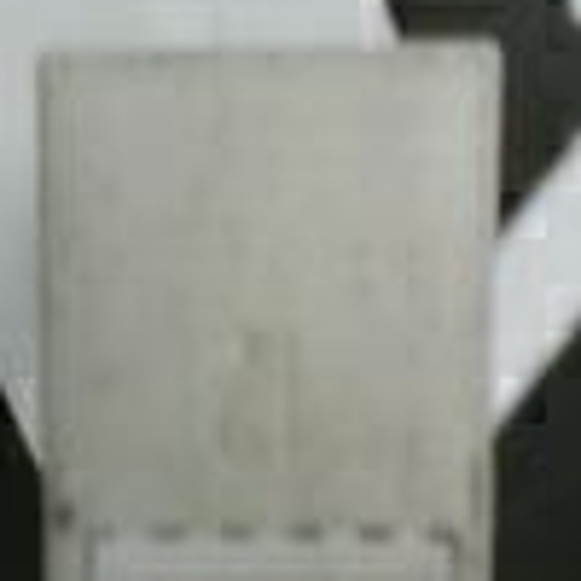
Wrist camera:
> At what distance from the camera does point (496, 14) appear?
11.6cm
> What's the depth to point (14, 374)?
11.1cm
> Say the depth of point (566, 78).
11.8cm
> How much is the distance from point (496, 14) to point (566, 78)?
1.0cm
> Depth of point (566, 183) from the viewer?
12.0cm
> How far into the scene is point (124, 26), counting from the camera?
10.9cm
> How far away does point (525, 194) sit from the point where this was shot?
11.9cm
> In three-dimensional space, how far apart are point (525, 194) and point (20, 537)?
6.8cm
